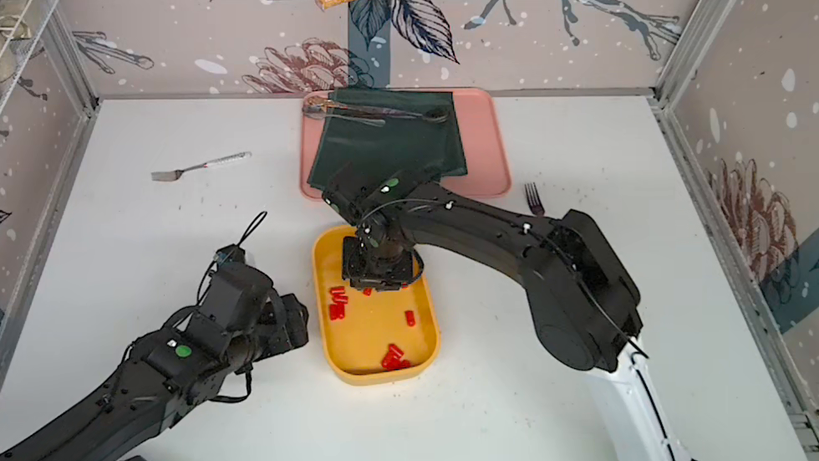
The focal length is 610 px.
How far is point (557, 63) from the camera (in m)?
1.24
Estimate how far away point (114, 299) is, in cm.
94.7
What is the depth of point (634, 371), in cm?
59.7
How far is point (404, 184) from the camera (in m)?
0.73
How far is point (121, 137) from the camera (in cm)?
118.4
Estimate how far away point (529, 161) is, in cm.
113.8
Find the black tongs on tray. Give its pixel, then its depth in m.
(316, 104), 1.213 m
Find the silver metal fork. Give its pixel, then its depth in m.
(174, 175), 1.103 m
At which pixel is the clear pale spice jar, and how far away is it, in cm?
(13, 1), 87.1 cm
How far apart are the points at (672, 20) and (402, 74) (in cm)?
53.1
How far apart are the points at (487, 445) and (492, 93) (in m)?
0.66
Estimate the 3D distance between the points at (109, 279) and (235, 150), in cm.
31.2
